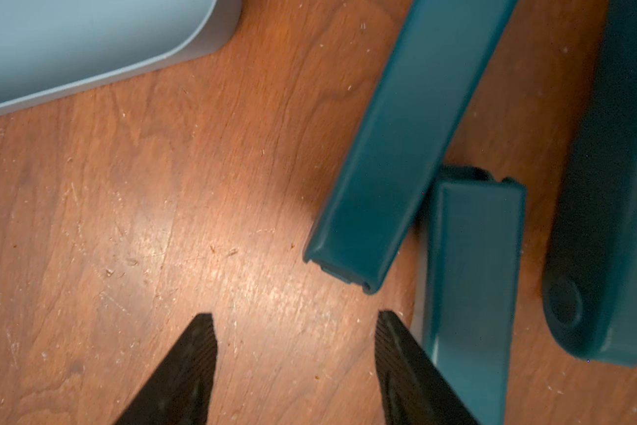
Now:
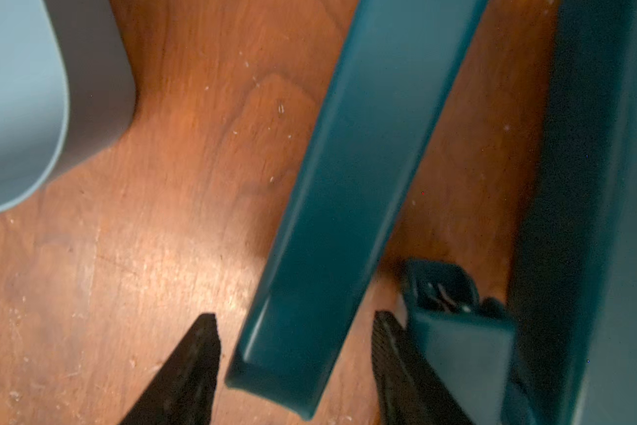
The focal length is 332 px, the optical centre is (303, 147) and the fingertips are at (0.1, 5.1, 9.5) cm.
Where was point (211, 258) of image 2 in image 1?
[290, 158]
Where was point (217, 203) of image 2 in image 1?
[299, 107]
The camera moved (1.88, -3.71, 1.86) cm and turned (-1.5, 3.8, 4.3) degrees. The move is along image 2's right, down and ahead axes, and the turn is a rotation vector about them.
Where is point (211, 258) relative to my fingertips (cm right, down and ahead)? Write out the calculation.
In image 1: (290, 158)
Lens distortion: small
Corrected for the turn = (290, 158) rotated by (1.5, -3.8, -4.3) degrees = (268, 151)
Parallax in y = 151 − 258 = -107 px
Pixels from centre = 151 − 147 = 4 px
Depth = (focal length × move down − pixels from centre × move ahead) / parallax = (332 × (-3.71) − 4 × 1.86) / (-107) = (-1231.72 − 7.44) / (-107) = -1239.16 / (-107) = 11.6 cm
Right of the camera ≈ -3.2 cm
Down from the camera ≈ 3.6 cm
Offset = (right, down, depth) − fingertips = (-3.2, 3.6, 11.6) − (0.1, 5.1, 9.5) = (-3.3, -1.5, 2.1) cm
Between the fingers? no
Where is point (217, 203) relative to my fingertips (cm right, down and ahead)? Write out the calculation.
In image 1: (299, 107)
Lens distortion: small
Corrected for the turn = (299, 107) rotated by (1.5, -3.8, -4.3) degrees = (274, 99)
Parallax in y = 99 − 203 = -104 px
Pixels from centre = 99 − 147 = -48 px
Depth = (focal length × move down − pixels from centre × move ahead) / parallax = (332 × (-3.71) − (-48) × 1.86) / (-104) = (-1231.72 − (-89.28)) / (-104) = -1142.44 / (-104) = 11.0 cm
Right of the camera ≈ -2.8 cm
Down from the camera ≈ 1.7 cm
Offset = (right, down, depth) − fingertips = (-2.8, 1.7, 11.0) − (0.1, 5.1, 9.5) = (-2.9, -3.4, 1.5) cm
Between the fingers? no
